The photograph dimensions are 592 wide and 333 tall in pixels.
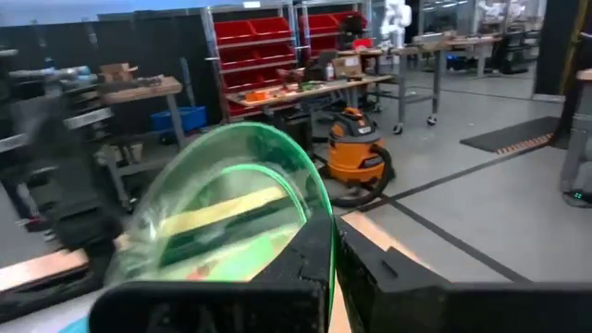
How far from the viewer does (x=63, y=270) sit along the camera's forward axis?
1.777ft

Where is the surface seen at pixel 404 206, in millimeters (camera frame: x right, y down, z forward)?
(745, 265, 2066)

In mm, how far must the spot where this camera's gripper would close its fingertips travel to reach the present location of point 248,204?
58

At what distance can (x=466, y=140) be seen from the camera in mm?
3022

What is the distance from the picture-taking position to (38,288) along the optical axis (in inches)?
19.64

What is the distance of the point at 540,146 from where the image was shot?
8.915 ft

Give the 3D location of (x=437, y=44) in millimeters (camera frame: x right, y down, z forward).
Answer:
(1532, -1347, 3253)

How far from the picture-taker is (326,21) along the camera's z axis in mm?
3947

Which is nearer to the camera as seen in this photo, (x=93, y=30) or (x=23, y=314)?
(x=23, y=314)

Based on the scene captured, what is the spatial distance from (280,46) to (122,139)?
2140 millimetres

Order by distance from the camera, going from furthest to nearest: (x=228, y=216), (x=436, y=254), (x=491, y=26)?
(x=491, y=26), (x=436, y=254), (x=228, y=216)

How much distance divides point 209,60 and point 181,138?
1.68m

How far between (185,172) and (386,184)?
2152 mm

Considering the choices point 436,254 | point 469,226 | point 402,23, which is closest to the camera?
point 436,254

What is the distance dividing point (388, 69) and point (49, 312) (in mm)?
3716

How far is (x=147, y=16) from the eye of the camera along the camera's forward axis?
372.7 cm

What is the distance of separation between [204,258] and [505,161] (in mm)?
2997

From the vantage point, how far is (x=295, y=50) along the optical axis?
3782mm

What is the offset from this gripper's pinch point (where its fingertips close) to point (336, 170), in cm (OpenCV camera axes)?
(29.8, 0.0, 224.1)

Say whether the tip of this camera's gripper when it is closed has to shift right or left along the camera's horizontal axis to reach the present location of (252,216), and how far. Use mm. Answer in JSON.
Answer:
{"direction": "left", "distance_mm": 33}

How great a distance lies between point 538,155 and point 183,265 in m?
3.22

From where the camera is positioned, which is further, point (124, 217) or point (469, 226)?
point (469, 226)

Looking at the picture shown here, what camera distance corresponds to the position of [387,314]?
0.178 feet

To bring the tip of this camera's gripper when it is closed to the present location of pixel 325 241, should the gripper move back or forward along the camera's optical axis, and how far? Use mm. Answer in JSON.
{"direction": "back", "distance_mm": 31}

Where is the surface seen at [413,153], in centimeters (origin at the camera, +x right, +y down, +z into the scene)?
(112.4, -14.5, 287.3)

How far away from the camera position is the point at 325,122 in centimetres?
333.2

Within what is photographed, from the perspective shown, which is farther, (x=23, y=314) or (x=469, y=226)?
(x=469, y=226)
